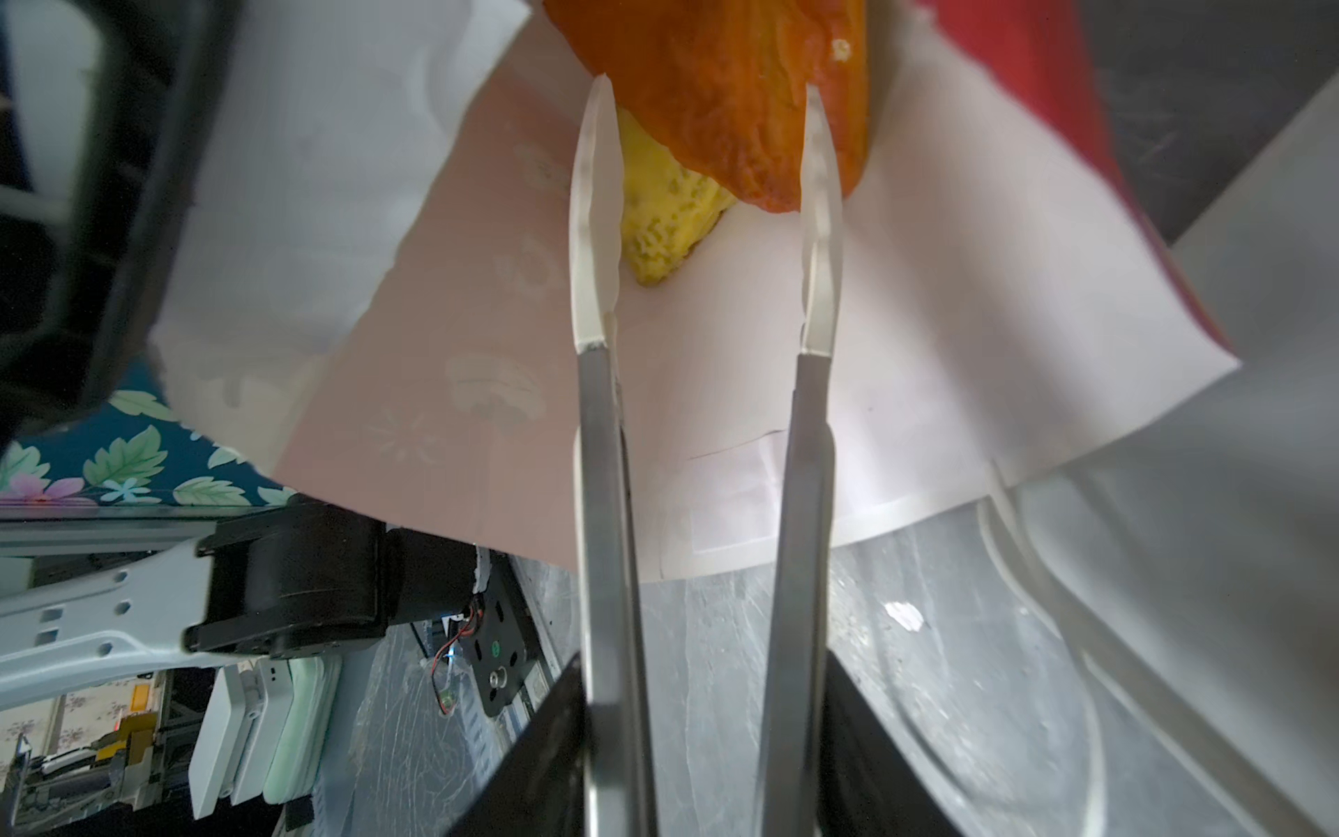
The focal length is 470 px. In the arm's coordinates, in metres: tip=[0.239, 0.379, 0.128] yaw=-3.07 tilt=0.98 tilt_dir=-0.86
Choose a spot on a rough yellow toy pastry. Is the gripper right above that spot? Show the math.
Rough yellow toy pastry: pixel (667, 217)
Going straight down, the gripper lands at: (896, 610)
Offset right in the picture ≈ -0.066 m
Offset up in the picture ≈ 0.158 m
Picture right, in the arm's axes = (cos(yaw), sin(yaw)) = (cos(-3.07), sin(-3.07)) = (-0.997, -0.072)
Picture up, in the arm's axes = (-sin(yaw), cos(yaw)) = (0.072, -0.997)
Move = offset right × picture right + offset up × picture up = -0.066 × (-0.997, -0.072) + 0.158 × (0.072, -0.997) = (0.077, -0.153) m
New position = tip + move = (0.239, 0.379) + (0.077, -0.153) = (0.316, 0.226) m
Length of the move = √(0.077² + (-0.153)²) = 0.171 m
Lined up (within 0.02 m)? 0.171 ≥ 0.02, so no
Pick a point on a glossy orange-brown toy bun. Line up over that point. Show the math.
Glossy orange-brown toy bun: pixel (731, 123)
Going straight down, the gripper lands at: (896, 610)
Offset right in the picture ≈ -0.008 m
Offset up in the picture ≈ 0.150 m
Picture right, in the arm's axes = (cos(yaw), sin(yaw)) = (cos(-3.07), sin(-3.07)) = (-0.997, -0.072)
Picture up, in the arm's axes = (-sin(yaw), cos(yaw)) = (0.072, -0.997)
Move = offset right × picture right + offset up × picture up = -0.008 × (-0.997, -0.072) + 0.150 × (0.072, -0.997) = (0.019, -0.149) m
New position = tip + move = (0.239, 0.379) + (0.019, -0.149) = (0.258, 0.230) m
Length of the move = √(0.019² + (-0.149)²) = 0.150 m
Already lined up (within 0.02 m)? 0.150 ≥ 0.02, so no
